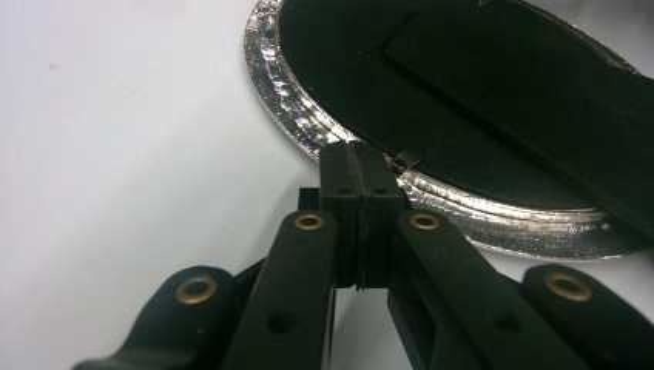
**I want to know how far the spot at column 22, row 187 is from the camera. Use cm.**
11

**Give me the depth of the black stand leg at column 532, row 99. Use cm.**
11

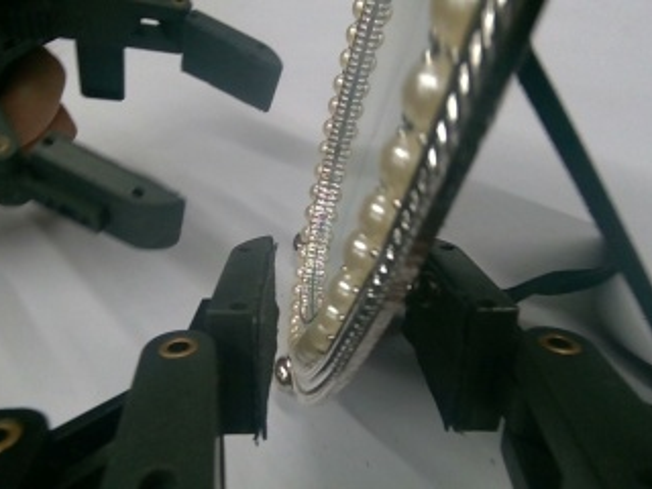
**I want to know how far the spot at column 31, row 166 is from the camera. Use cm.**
11

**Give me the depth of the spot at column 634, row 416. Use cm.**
5

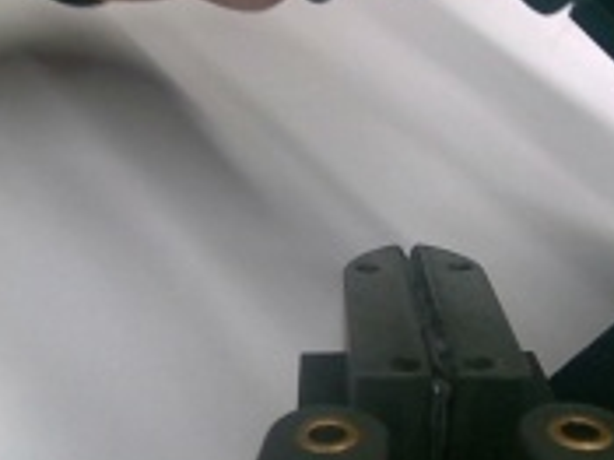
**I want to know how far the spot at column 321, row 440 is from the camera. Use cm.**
7

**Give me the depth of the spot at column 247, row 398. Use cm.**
13

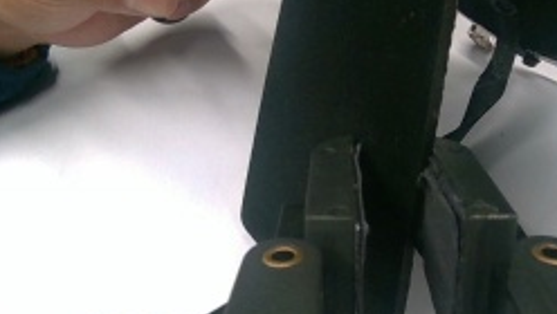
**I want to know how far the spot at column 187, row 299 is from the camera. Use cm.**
16

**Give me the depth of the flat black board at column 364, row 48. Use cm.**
10

